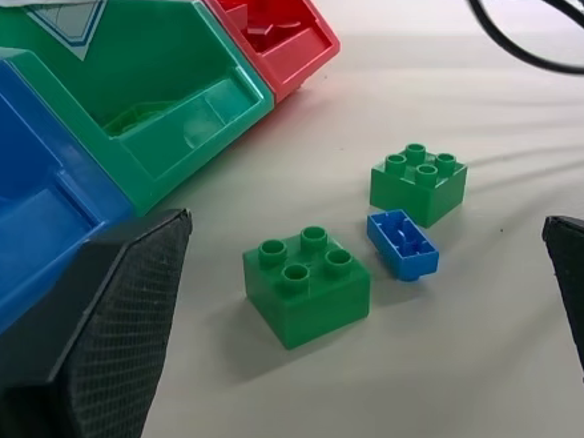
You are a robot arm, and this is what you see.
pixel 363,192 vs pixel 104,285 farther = pixel 363,192
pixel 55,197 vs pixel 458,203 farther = pixel 458,203
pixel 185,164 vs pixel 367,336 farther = pixel 185,164
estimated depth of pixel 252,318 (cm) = 18.3
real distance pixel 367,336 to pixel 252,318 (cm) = 4.0
